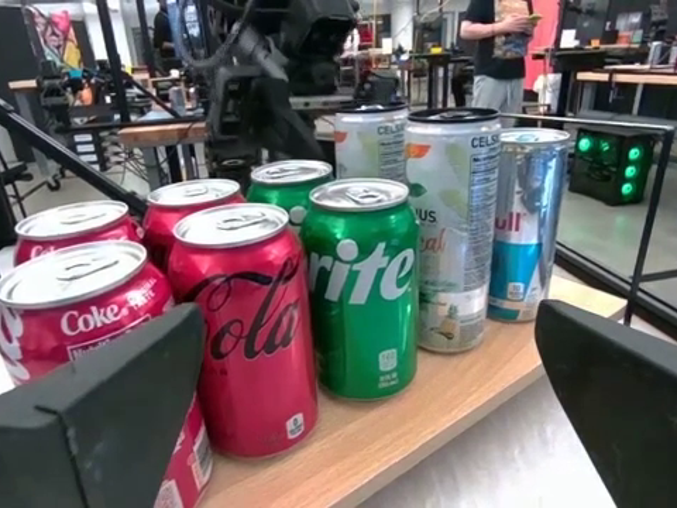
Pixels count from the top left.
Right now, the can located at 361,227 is 12.8 cm from the gripper tips.
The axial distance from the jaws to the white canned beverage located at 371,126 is 19.1 cm.
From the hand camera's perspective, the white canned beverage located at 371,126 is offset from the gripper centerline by 3.1 cm up.
